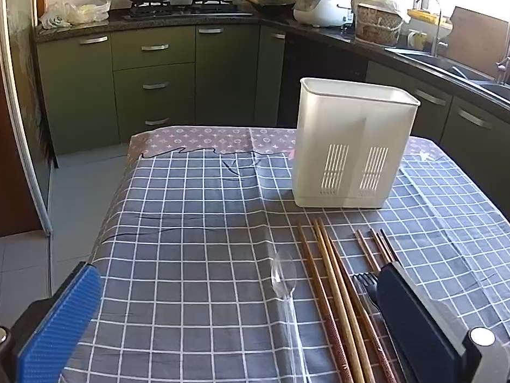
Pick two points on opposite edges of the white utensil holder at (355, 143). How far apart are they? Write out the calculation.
True span ≈ 16.7 cm
Opposite edges: (348, 208), (360, 82)
Span in the image = √((360 - 348)² + (208 - 82)²) = 127 px
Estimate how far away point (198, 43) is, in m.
1.78
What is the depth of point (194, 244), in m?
0.37
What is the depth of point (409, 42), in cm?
137.4
